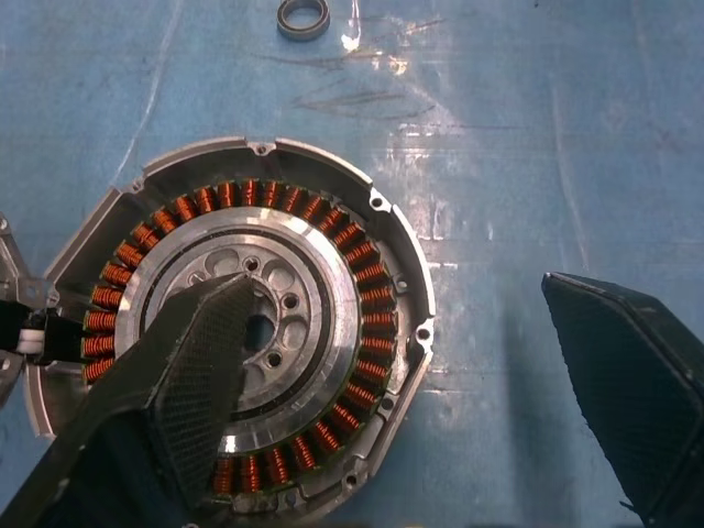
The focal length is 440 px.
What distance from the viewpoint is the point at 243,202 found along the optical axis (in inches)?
4.60

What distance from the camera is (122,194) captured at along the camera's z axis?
0.12m

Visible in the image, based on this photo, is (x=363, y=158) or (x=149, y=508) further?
(x=363, y=158)

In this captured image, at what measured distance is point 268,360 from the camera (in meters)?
0.10

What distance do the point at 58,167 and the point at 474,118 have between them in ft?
0.48

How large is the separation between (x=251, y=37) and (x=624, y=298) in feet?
0.51

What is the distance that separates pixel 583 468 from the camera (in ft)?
0.37

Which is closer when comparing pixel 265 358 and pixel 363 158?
pixel 265 358

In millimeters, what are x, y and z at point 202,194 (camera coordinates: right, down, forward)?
(-40, -19, 116)

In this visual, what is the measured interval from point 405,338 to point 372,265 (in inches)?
0.86

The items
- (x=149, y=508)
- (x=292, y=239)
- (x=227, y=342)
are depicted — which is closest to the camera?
(x=149, y=508)

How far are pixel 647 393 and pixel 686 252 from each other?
8.7 centimetres

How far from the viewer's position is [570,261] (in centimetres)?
13.2

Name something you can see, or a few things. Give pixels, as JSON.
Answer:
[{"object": "round silver-grey motor housing", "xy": [248, 330]}]

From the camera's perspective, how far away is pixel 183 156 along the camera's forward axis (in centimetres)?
11.9

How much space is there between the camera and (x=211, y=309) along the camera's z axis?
0.259ft

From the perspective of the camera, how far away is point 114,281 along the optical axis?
0.362 feet

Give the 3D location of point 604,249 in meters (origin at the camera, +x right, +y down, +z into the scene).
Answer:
(0.077, -0.005, 0.132)
